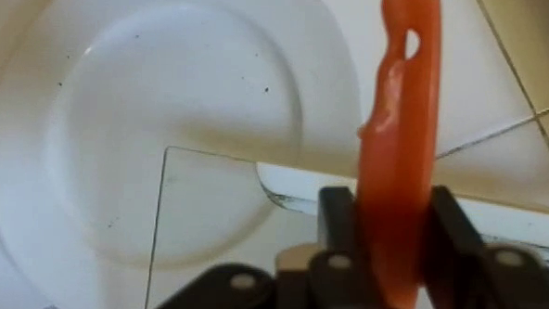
| depth of point <269, 250> (mm) | 327 |
| extra depth of point <352, 29> over point <416, 166> (mm) | 205 |
| 3D distance between point <280, 153> and the white plate located at <172, 62> (mm) | 82 |
| distance from point <82, 133> to point <500, 14> (mm) | 231 |
